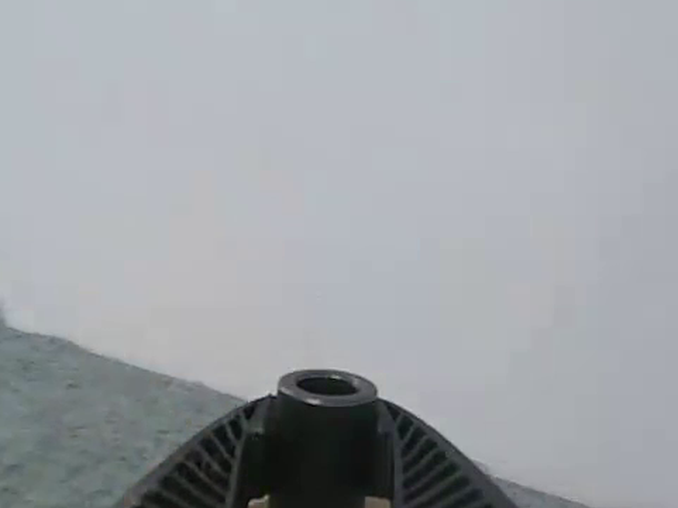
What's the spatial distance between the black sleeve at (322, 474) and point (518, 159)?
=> approx. 0.274 metres
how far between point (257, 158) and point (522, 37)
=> approx. 0.165 metres
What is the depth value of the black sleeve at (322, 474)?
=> approx. 0.109 metres
